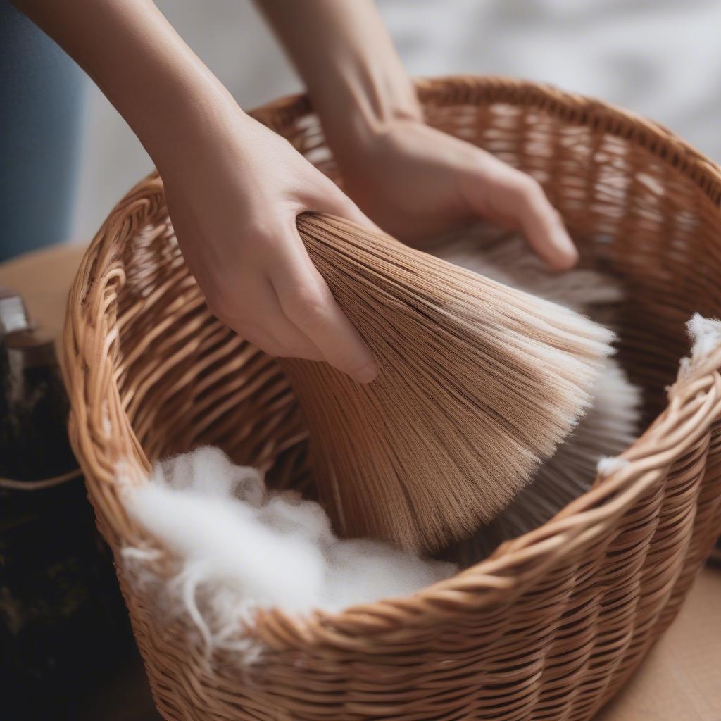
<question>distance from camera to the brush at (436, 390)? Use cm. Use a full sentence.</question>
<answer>From the lens, the brush at (436, 390) is about 64.3 cm away.</answer>
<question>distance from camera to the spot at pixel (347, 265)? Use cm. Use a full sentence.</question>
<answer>From the lens, the spot at pixel (347, 265) is about 64.4 cm away.</answer>
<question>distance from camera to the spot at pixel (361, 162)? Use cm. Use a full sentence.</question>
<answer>From the lens, the spot at pixel (361, 162) is about 84.0 cm away.</answer>
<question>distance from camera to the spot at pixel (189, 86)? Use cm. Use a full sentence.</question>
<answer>From the lens, the spot at pixel (189, 86) is about 64.3 cm away.</answer>
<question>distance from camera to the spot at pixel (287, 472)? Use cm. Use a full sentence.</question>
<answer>From the lens, the spot at pixel (287, 472) is about 86.5 cm away.</answer>
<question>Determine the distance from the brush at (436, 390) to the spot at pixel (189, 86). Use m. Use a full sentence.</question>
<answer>As the crow flies, the brush at (436, 390) to the spot at pixel (189, 86) is 0.196 m.</answer>
